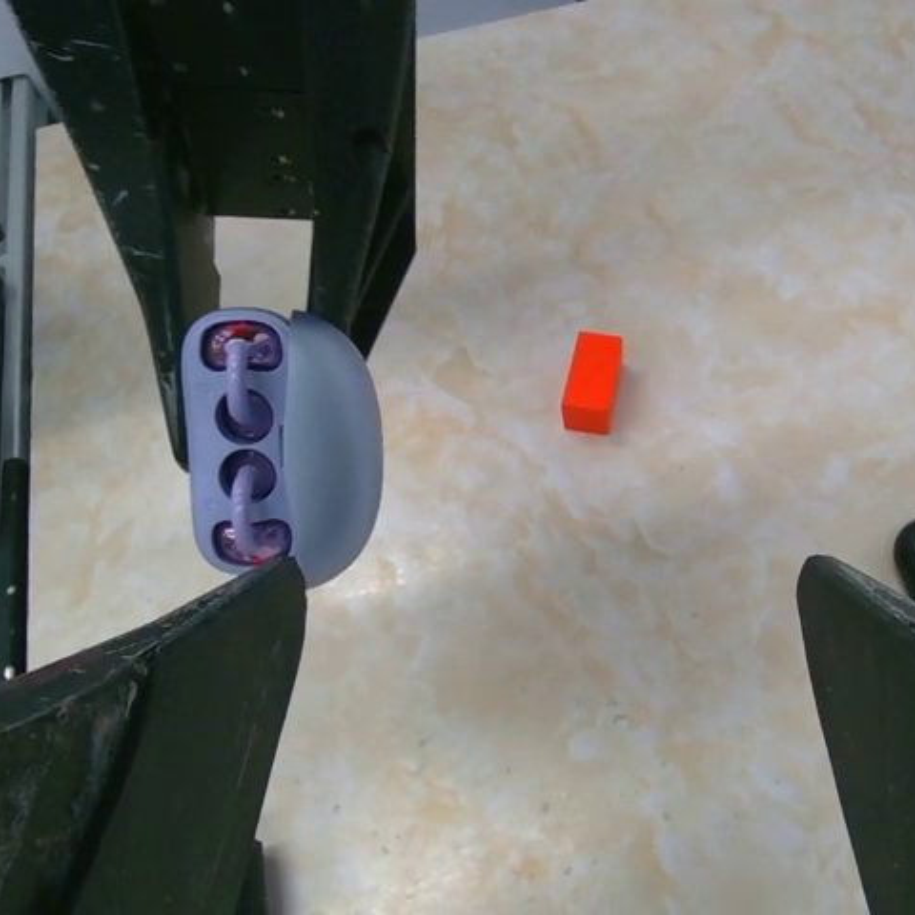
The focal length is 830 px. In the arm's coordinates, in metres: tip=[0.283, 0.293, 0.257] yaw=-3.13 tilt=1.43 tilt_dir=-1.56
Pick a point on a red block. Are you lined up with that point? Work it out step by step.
Red block: at (599, 347)
Where the gripper would land if lowered straight down: (568, 809)
Error right in the picture ~ 0.017 m
Error up in the picture ~ 0.229 m
Picture right, in the arm's axes = (cos(yaw), sin(yaw)) = (cos(-3.13), sin(-3.13)) = (-1.000, -0.012)
Picture up, in the arm's axes = (-sin(yaw), cos(yaw)) = (0.012, -1.000)
Move = error right * picture right + error up * picture up = 0.017 * (-1.000, -0.012) + 0.229 * (0.012, -1.000) = (-0.014, -0.229) m
Target = tip + move = (0.283, 0.293) + (-0.014, -0.229) = (0.269, 0.064) m
Distance to move = sqrt((-0.014)**2 + (-0.229)**2) = 0.229 m
Lined up (within 0.02 m)? 0.229 >= 0.02, so no
